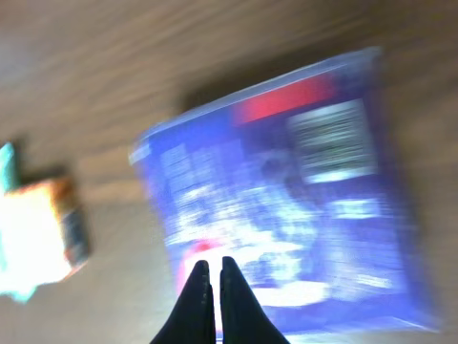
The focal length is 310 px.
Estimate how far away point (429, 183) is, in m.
0.172
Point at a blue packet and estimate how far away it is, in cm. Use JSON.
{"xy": [274, 187], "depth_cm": 15.0}
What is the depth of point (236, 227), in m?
0.158
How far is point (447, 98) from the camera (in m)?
0.165
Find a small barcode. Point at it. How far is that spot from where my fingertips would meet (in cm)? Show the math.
Where the fingertips would meet: pixel (206, 284), depth ≈ 9.5 cm
Small barcode: pixel (329, 129), depth ≈ 14.1 cm
Forward = object depth - fingertip depth = 14.1 - 9.5 = 4.6 cm
Right of the fingertips ≈ 5.6 cm
Down from the fingertips ≈ -5.4 cm
Straight-line distance = √(forward² + right² + down²) = √(4.6² + 5.6² + (-5.4)²) = 9.0 cm
